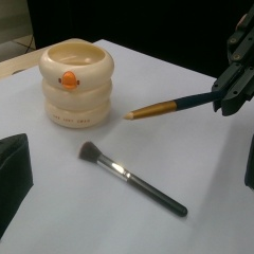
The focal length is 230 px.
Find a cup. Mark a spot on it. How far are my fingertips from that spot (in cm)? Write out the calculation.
Where the fingertips would meet: at (134, 142), depth ≈ 11.4 cm
Cup: at (76, 91), depth ≈ 29.6 cm
Ahead = object depth - fingertip depth = 29.6 - 11.4 = 18.2 cm
Right of the fingertips ≈ -5.8 cm
Down from the fingertips ≈ -5.3 cm
Distance = √(ahead² + right² + down²) = √(18.2² + (-5.8)² + (-5.3)²) = 19.8 cm
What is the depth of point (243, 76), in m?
0.18
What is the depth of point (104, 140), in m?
0.33
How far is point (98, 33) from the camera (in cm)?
132.0
